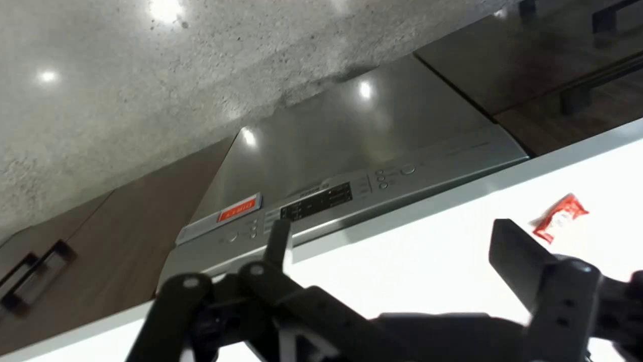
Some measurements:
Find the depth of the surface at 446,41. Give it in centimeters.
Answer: approx. 103.6 centimeters
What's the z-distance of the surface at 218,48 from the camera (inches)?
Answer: approx. 46.4 inches
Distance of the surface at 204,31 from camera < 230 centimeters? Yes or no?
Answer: yes
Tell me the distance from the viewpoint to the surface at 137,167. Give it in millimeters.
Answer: approx. 1393 millimeters
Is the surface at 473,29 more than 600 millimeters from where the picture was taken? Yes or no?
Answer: yes
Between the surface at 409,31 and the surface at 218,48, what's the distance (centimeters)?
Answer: approx. 60.0 centimeters
